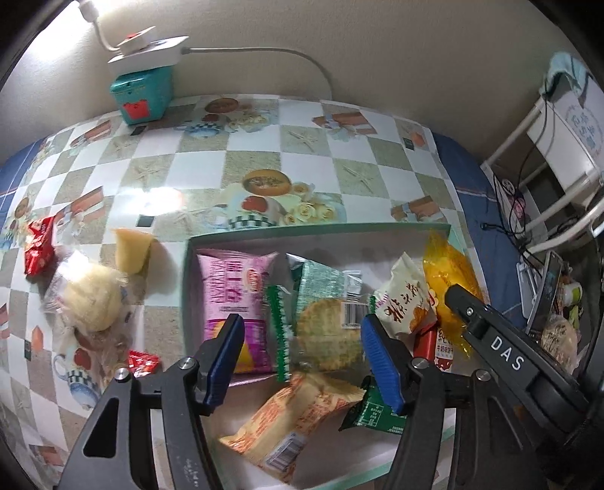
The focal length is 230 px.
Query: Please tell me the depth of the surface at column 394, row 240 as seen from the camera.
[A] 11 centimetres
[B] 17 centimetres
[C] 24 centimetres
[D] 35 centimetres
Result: [C]
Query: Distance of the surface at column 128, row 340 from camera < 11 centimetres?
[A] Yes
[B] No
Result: [B]
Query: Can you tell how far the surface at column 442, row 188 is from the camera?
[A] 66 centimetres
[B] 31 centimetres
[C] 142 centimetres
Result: [B]
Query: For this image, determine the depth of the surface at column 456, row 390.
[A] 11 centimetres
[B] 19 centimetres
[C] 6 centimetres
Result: [C]
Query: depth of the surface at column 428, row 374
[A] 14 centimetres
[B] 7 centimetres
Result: [B]
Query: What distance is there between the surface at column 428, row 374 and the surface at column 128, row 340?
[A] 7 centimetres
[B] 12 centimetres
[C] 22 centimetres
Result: [C]
